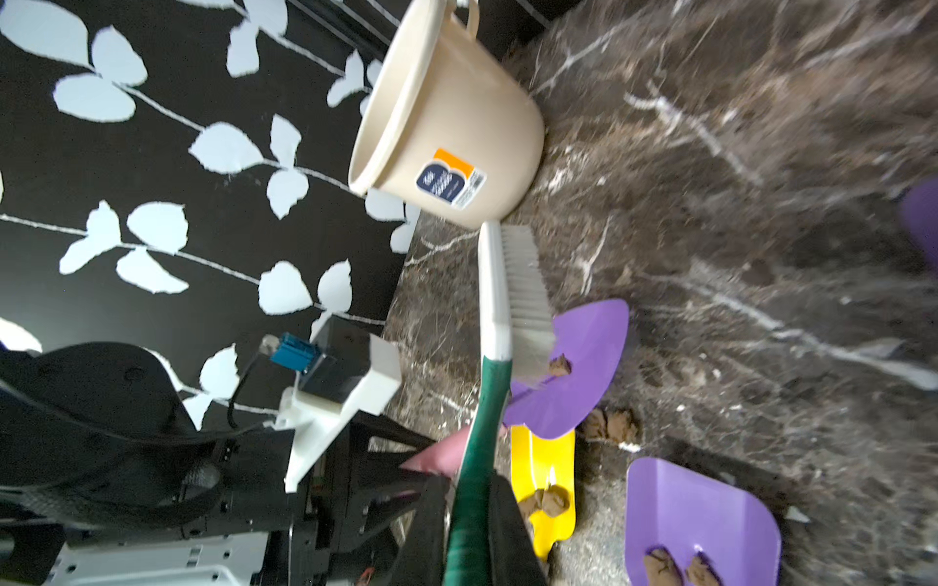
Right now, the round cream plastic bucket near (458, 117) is 31.0 cm from the gripper tips.
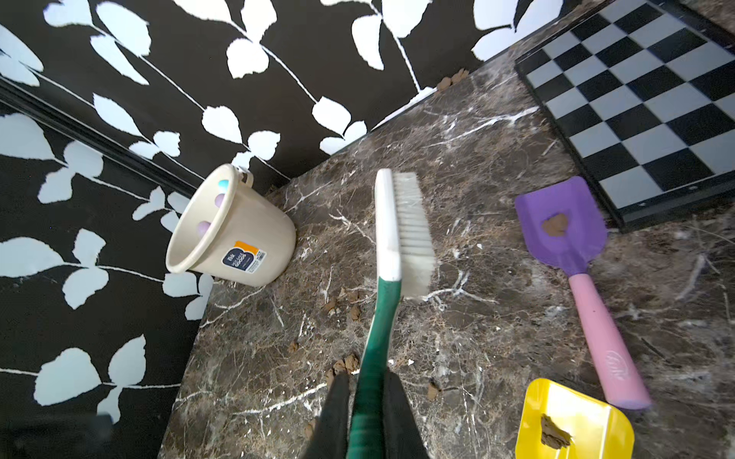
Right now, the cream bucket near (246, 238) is 43.7 cm from the gripper tips.
